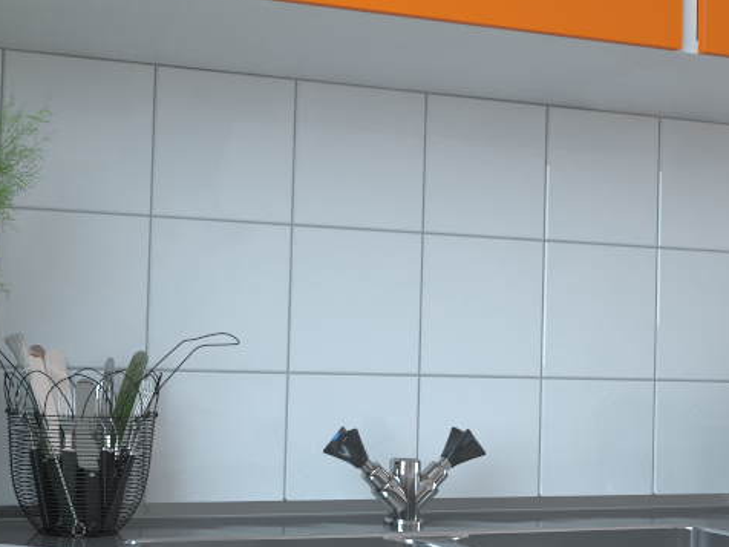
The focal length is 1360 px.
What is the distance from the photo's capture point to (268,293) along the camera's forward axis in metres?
1.69

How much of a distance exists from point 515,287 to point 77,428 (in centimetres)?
65

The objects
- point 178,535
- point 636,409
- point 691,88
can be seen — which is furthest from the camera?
point 636,409

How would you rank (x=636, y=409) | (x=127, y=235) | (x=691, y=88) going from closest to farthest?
(x=127, y=235) → (x=691, y=88) → (x=636, y=409)

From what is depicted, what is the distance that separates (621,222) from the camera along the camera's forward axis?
1.94 metres

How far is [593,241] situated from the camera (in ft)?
6.28

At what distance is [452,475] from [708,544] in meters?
0.33

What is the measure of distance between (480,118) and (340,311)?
0.33 meters

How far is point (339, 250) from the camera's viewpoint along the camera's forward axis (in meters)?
1.74

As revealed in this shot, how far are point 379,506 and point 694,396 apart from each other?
52 centimetres

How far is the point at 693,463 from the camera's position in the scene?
198 centimetres

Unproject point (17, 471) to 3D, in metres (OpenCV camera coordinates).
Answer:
(-0.40, 0.23, 1.55)

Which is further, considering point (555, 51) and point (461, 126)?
point (461, 126)

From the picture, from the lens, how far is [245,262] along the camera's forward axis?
1682 mm

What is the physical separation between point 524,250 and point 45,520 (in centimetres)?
77

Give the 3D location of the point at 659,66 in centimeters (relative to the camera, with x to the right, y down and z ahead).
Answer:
(34, -24, 163)

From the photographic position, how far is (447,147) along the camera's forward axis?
1816 millimetres

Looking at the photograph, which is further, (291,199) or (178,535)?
(291,199)

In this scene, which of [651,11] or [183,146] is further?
[183,146]

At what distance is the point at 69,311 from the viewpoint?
1580mm

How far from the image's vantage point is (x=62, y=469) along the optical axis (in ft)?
4.79

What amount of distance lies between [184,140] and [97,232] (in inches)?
6.3

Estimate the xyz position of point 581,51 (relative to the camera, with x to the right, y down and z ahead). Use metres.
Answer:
(0.24, -0.25, 1.55)
